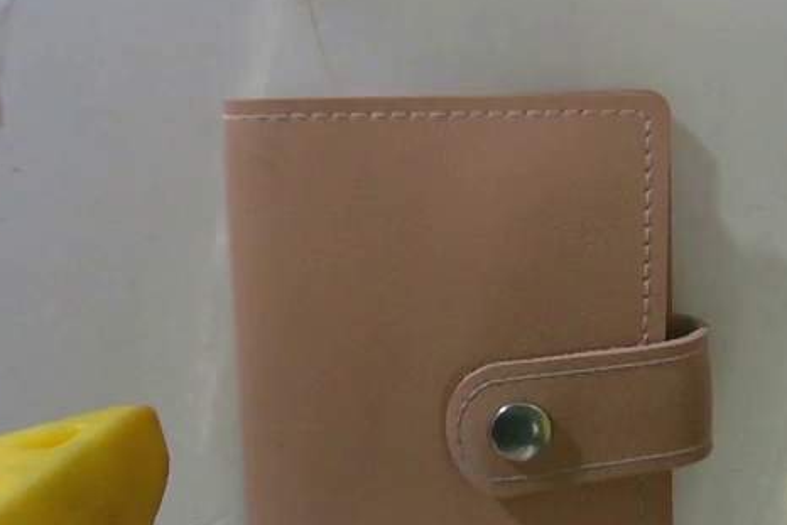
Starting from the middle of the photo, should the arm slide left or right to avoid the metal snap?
left
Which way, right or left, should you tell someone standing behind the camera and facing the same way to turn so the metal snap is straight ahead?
right
